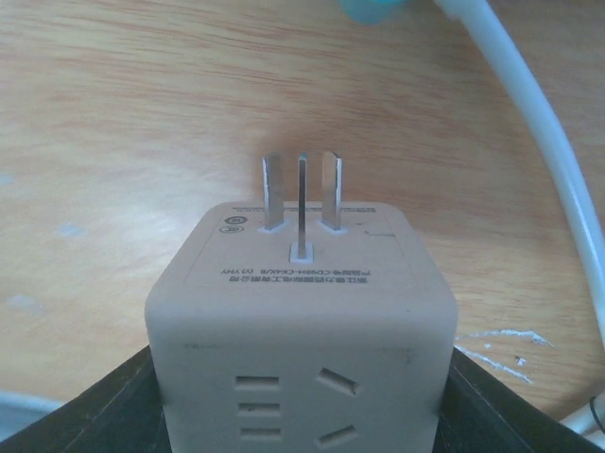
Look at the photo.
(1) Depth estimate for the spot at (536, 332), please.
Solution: 0.144 metres.
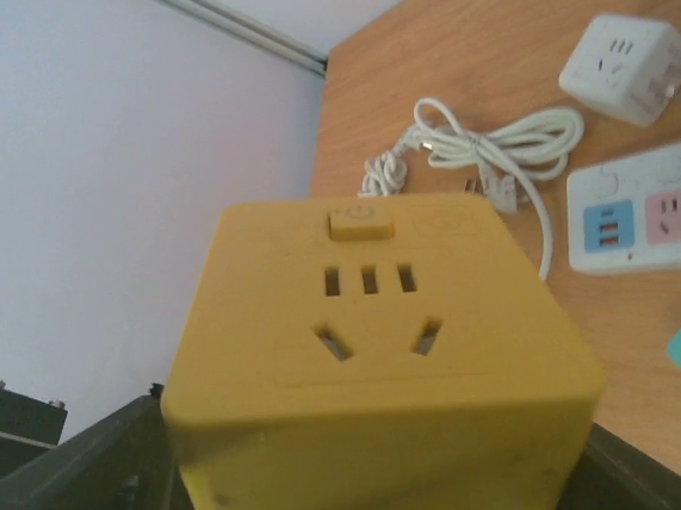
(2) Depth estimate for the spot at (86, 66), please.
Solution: 0.630 metres.
